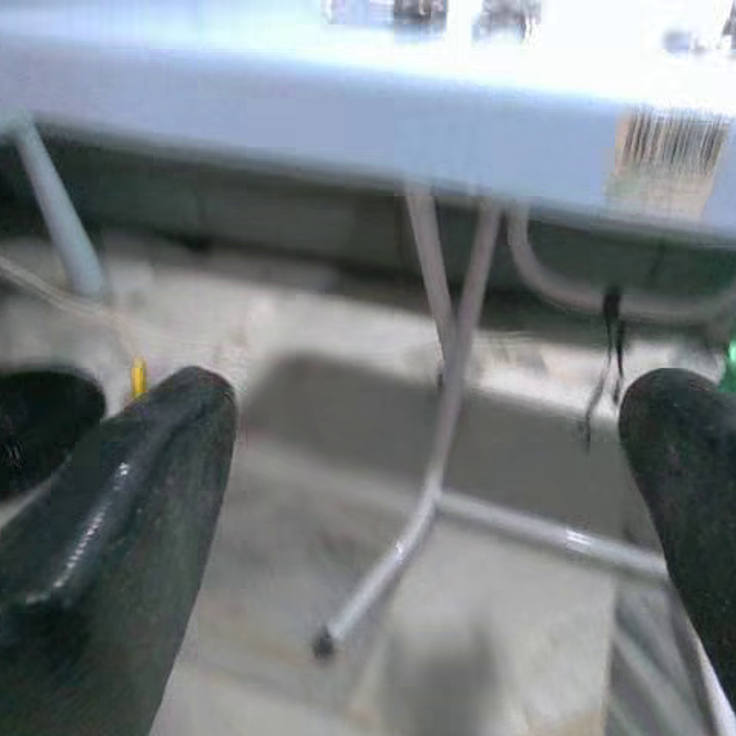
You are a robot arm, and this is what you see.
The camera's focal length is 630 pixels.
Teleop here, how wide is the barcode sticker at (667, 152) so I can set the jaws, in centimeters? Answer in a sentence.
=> The span of the barcode sticker at (667, 152) from edge to edge is 3.0 cm.
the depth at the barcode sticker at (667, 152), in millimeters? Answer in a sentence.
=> The depth of the barcode sticker at (667, 152) is 195 mm.
